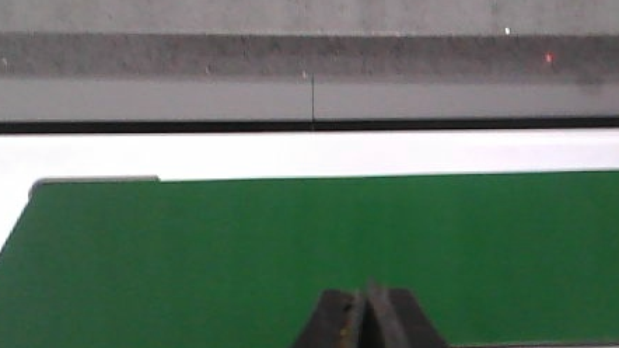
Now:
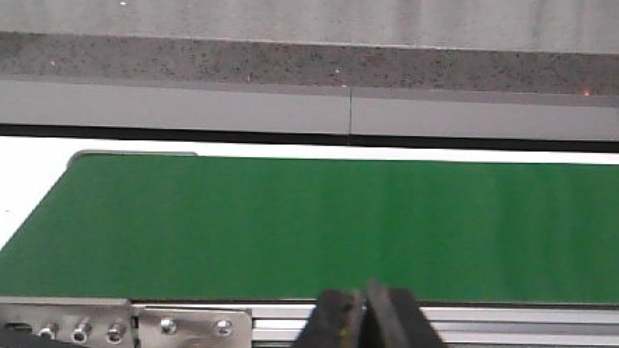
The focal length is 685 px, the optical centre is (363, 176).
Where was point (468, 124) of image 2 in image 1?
[430, 104]
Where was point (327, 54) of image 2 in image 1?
[285, 44]
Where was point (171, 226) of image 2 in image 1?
[136, 269]
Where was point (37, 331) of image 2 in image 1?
out of view
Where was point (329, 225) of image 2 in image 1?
[291, 258]
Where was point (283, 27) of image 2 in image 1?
[240, 12]
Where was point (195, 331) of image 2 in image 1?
out of view
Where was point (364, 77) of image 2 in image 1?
[325, 66]
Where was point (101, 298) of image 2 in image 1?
out of view
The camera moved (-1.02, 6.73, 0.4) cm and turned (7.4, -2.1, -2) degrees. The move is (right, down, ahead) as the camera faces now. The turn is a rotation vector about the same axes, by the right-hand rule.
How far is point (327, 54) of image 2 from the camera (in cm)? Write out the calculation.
Same point in image 1: (285, 44)
Lens distortion: small
With the camera's turn undone = (285, 44) rotated by (-7.4, 2.1, 2) degrees = (314, 132)
Shift in y = 132 − 54 = 78 px
Pixels from centre = 132 − 176 = -44 px
Depth = (focal length × move down − pixels from centre × move ahead) ÷ shift = (685 × 6.73 − (-44) × 0.4) ÷ 78 = (4610.05 − (-17.6)) ÷ 78 = 4627.65 ÷ 78 = 59.3 cm
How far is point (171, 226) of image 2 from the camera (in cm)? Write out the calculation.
Same point in image 1: (136, 269)
Lens distortion: small
With the camera's turn undone = (136, 269) rotated by (-7.4, 2.1, 2) degrees = (153, 352)
Shift in y = 352 − 226 = 126 px
Pixels from centre = 352 − 176 = 176 px
Depth = (focal length × move down − pixels from centre × move ahead) ÷ shift = (685 × 6.73 − 176 × 0.4) ÷ 126 = (4610.05 − 70.4) ÷ 126 = 4539.65 ÷ 126 = 36.0 cm
